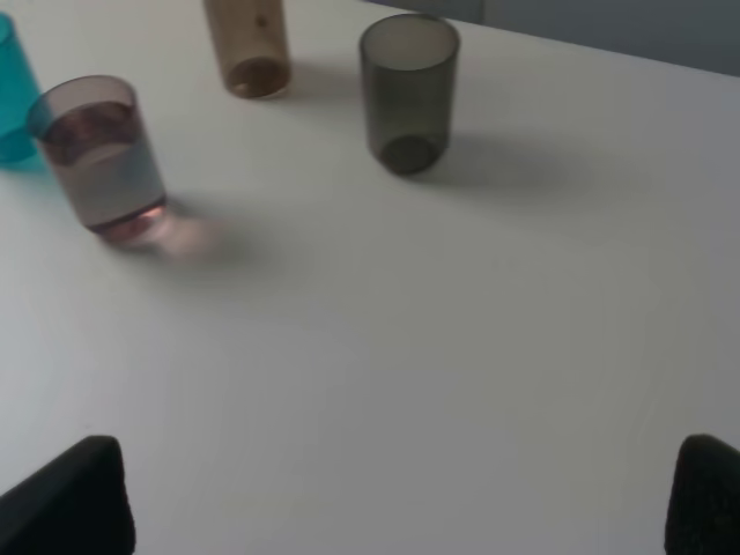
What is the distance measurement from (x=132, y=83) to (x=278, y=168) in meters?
0.171

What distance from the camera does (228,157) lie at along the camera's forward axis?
0.575 m

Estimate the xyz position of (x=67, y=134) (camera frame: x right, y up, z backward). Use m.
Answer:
(-0.191, 0.090, -0.445)

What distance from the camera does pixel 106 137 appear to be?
45.0cm

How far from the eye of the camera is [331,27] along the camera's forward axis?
0.671 metres

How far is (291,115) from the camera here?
60.1cm

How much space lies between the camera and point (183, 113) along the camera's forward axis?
0.607m

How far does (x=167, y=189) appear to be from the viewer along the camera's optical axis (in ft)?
1.823

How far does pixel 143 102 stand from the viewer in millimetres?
614

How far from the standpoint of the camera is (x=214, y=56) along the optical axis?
64.8 centimetres

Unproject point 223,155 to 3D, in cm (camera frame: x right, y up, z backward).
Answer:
(-12.2, 10.1, -57.7)

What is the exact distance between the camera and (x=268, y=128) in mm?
592

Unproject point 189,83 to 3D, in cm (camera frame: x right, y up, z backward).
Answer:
(-16.3, 17.3, -62.9)

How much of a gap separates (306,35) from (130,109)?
0.858 ft
